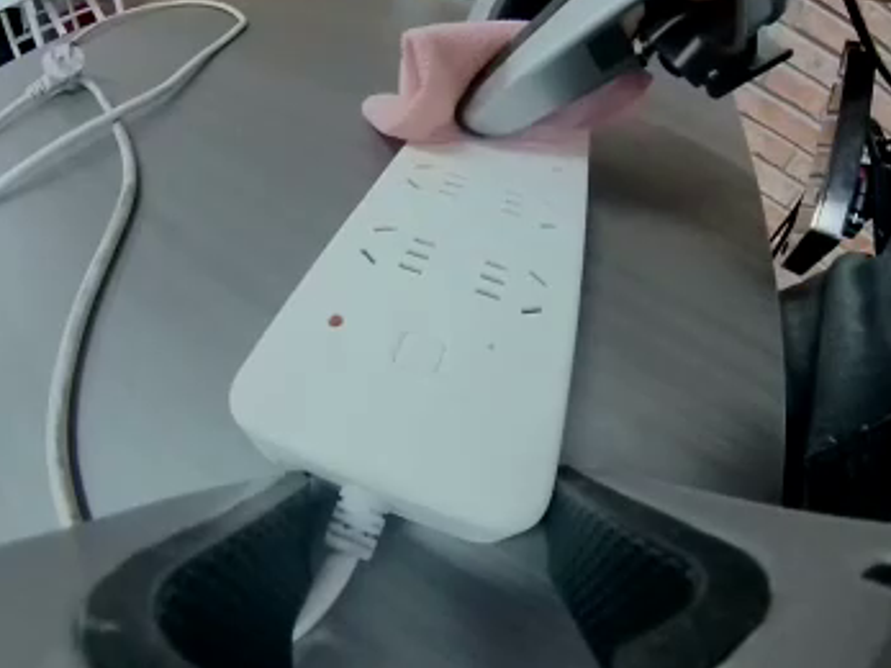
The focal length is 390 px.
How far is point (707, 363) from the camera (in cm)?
14.5
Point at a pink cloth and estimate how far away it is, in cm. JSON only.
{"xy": [442, 60], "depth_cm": 13.8}
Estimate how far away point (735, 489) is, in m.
0.11
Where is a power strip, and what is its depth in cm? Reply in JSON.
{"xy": [409, 373], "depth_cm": 10.0}
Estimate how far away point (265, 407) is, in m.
0.09
